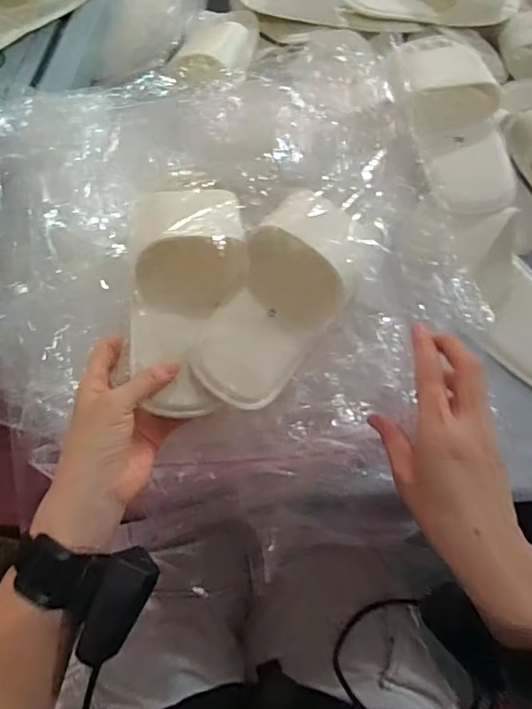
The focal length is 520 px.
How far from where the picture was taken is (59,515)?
1.251ft

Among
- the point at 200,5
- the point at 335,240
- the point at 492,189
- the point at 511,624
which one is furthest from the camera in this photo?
the point at 200,5

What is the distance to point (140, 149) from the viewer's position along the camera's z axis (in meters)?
0.483

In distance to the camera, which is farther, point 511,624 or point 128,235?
point 128,235

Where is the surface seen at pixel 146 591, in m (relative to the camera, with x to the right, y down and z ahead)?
(-0.084, 0.154, 0.385)

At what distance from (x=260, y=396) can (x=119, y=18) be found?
1.664ft

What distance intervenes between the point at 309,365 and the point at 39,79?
46.1cm

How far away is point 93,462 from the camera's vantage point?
38.6 centimetres

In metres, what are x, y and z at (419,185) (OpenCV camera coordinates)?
(0.149, -0.170, 0.508)

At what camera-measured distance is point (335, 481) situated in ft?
1.589

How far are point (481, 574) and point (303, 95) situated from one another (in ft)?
1.365

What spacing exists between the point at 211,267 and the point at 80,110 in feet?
0.664

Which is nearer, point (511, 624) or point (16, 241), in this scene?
point (511, 624)

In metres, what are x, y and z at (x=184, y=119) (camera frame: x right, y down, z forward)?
(-0.083, -0.241, 0.492)

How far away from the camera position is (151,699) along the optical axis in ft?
1.727

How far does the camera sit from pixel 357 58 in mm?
480

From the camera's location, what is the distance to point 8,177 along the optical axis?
1.440 ft

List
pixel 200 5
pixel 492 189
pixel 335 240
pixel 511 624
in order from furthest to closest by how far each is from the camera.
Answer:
pixel 200 5 → pixel 492 189 → pixel 335 240 → pixel 511 624

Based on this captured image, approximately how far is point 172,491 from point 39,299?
0.213 metres

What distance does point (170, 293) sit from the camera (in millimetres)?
472

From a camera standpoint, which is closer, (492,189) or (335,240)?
(335,240)

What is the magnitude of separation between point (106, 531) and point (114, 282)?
0.213m

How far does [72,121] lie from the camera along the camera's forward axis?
0.458 metres
